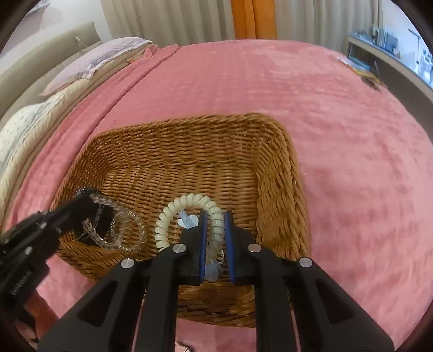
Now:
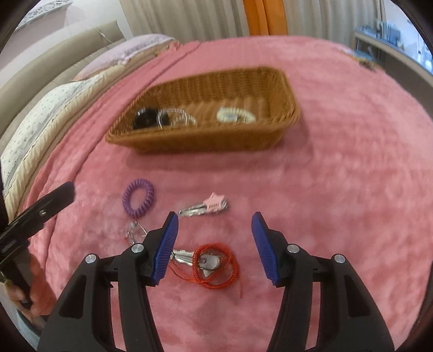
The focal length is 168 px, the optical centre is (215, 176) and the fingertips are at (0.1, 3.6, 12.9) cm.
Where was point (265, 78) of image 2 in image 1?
[255, 138]
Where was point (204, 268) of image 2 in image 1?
out of view
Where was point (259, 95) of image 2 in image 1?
[242, 167]
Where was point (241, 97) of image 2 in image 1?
[215, 167]
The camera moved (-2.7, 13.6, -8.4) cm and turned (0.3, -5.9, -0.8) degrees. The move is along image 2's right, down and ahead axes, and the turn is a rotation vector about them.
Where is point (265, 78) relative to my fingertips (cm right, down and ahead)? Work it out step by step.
In image 1: (255, 138)
Lens distortion: too large to triangulate
Estimated depth ≈ 25.7 cm
Right of the camera ≈ 9.0 cm
Down from the camera ≈ -17.7 cm
Offset = (right, down, depth) - fingertips = (9.0, -17.7, 25.7) - (0.1, 3.6, 12.9) = (8.9, -21.3, 12.8) cm
If I closed now, would that point be between the fingertips? no
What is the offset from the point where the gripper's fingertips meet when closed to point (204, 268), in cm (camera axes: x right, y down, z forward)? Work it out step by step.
In image 1: out of view, so can't triangulate
Estimated depth ≈ 13.4 cm
Right of the camera ≈ -1.0 cm
Down from the camera ≈ 8.3 cm
Offset = (right, down, depth) - fingertips = (-1.0, 8.3, 13.4) - (0.1, 3.6, 12.9) = (-1.1, 4.7, 0.5) cm
If I closed now, would that point be between the fingertips? no
